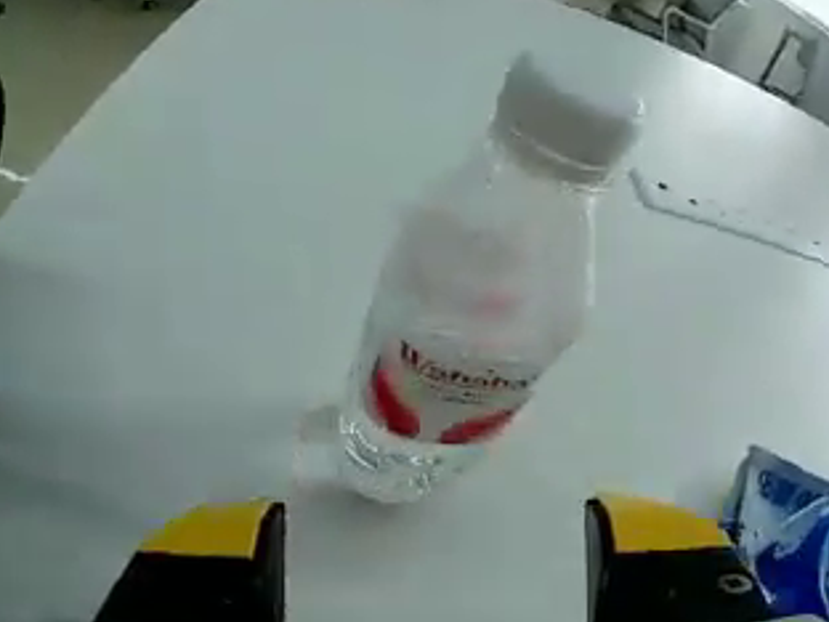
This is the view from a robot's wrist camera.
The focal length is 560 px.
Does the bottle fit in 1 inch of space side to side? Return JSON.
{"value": false}

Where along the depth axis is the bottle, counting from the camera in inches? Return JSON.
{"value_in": 5.2}

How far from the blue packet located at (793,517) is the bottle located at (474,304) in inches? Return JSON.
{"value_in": 8.2}

